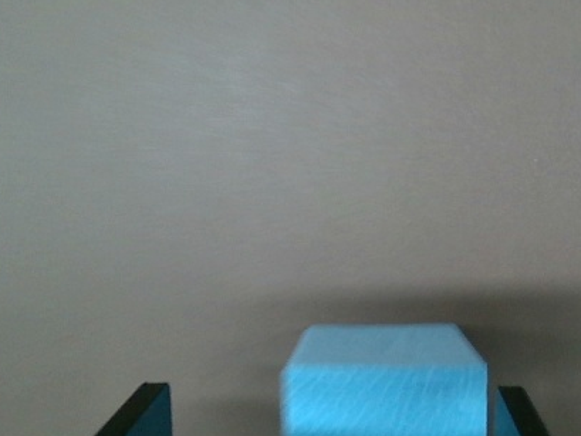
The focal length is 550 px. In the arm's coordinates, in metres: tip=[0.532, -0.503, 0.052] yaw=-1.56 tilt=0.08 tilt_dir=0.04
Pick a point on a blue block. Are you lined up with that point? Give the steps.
Blue block: pixel (385, 423)
Where the gripper would land: (334, 396)
Error right in the image ≈ 0.015 m
Error up in the image ≈ 0.002 m
Image right, in the arm's axes = (cos(yaw), sin(yaw)) = (cos(-1.56), sin(-1.56)) = (0.011, -1.000)
Image up, in the arm's axes = (-sin(yaw), cos(yaw)) = (1.000, 0.011)
Move = error right · image right + error up · image up = 0.015 · (0.011, -1.000) + 0.002 · (1.000, 0.011) = (0.002, -0.015) m
Target = tip + move = (0.532, -0.503) + (0.002, -0.015) = (0.534, -0.518) m
Distance to move = √(0.002² + (-0.015)²) = 0.015 m
Lined up (within 0.02 m)? 0.015 < 0.02, so yes
